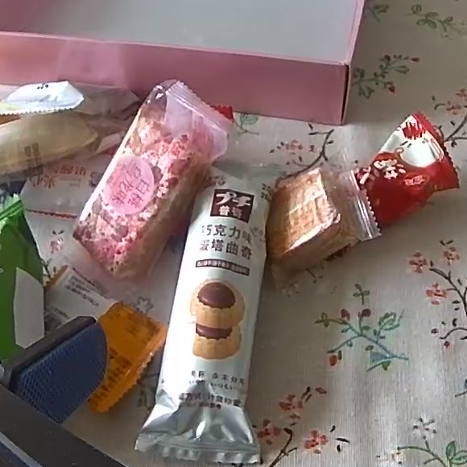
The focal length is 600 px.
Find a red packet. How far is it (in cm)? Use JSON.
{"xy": [407, 175], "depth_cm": 27.7}
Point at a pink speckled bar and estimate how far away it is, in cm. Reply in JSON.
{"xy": [150, 192], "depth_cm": 25.8}
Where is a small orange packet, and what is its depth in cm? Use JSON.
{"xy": [126, 353], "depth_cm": 24.0}
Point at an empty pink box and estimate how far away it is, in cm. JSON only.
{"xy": [159, 59], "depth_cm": 32.1}
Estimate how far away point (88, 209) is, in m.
0.266
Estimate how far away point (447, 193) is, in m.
0.308
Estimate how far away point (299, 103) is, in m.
0.331
